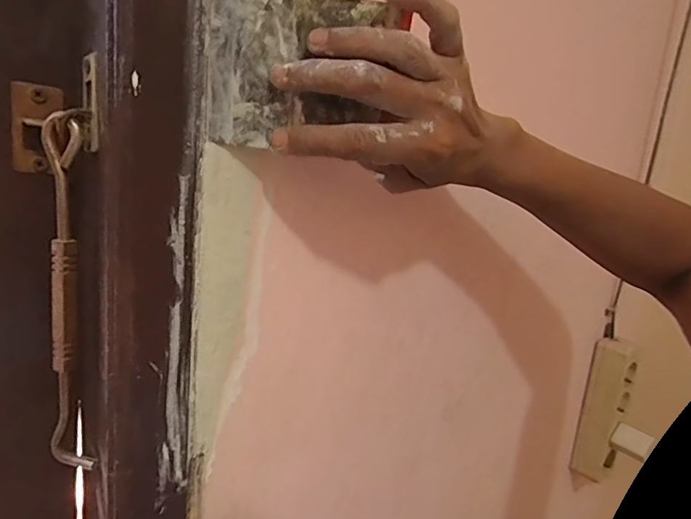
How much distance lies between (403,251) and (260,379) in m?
0.147

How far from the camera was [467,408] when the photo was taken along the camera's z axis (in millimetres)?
489

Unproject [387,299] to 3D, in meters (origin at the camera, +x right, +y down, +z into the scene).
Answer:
(0.033, 0.032, 0.383)

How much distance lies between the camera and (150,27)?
0.768 ft

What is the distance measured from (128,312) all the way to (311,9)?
7.25 inches

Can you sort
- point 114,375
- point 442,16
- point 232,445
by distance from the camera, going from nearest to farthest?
point 442,16, point 114,375, point 232,445

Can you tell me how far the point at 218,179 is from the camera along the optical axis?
0.890 feet

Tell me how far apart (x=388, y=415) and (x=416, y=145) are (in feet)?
0.836

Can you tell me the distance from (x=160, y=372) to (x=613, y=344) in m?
0.618

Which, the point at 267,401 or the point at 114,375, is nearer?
the point at 114,375

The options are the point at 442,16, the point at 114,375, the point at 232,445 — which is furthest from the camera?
the point at 232,445

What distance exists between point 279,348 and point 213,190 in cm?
11.5

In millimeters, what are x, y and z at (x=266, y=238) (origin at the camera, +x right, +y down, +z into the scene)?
(-50, -13, 299)

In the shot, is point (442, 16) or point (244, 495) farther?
point (244, 495)

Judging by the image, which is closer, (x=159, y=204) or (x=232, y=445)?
(x=159, y=204)

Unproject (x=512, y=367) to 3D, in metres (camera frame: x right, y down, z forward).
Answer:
(0.186, 0.120, 0.532)

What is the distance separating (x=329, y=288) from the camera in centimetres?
34.1

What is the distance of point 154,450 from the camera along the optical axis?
28.0 centimetres

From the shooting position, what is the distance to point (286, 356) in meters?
0.327

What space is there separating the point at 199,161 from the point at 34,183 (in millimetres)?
109

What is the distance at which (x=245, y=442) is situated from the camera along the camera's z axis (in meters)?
0.319

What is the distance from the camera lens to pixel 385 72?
9.21 inches

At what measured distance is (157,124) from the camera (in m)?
0.245
